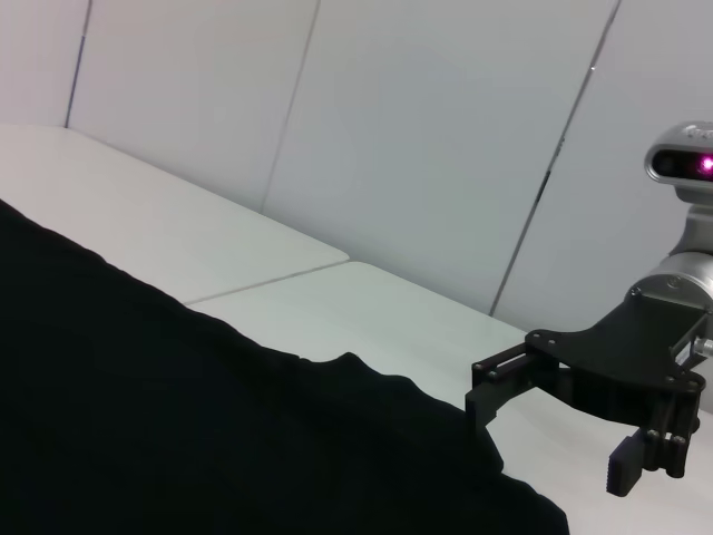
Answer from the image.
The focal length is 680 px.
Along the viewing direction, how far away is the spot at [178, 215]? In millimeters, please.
896 millimeters
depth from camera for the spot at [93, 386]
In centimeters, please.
45.1 centimeters
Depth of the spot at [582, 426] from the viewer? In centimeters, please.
65.5 centimeters
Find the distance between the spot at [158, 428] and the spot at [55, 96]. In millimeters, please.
872 millimeters
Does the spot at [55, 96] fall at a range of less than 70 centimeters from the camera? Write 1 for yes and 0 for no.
0
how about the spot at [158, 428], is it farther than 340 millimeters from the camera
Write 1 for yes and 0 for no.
1
